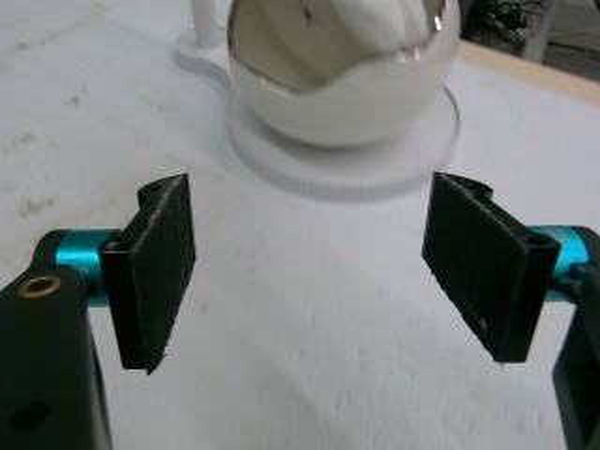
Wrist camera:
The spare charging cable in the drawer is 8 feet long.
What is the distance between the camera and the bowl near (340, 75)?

around 19.9 centimeters

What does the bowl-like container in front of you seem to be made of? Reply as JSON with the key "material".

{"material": "ceramic"}

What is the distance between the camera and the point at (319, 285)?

around 21.9 centimeters

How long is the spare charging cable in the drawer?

The spare charging cable is 8 feet long.

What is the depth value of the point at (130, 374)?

around 18.6 centimeters

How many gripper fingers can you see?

Two.

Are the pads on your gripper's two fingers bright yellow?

No, they are black.

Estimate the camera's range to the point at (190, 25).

around 40.5 centimeters

